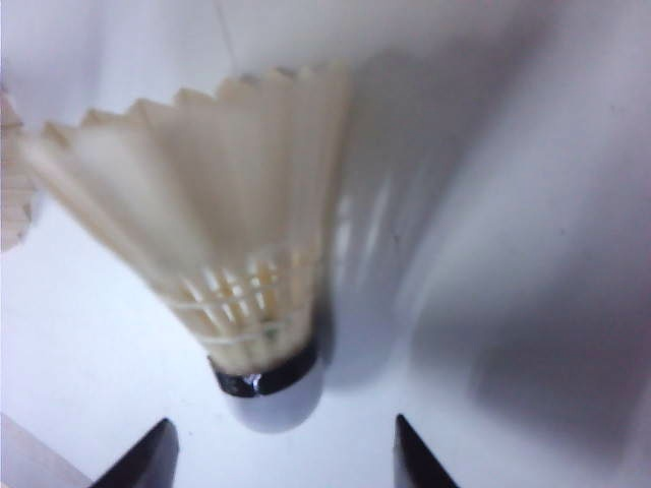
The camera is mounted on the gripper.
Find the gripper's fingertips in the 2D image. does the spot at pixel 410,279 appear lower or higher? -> higher
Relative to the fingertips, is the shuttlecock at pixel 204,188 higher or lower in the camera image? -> higher
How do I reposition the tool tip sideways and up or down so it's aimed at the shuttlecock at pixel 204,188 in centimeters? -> 1.7cm left, 4.2cm up
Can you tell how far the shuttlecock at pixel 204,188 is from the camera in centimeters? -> 9.3cm
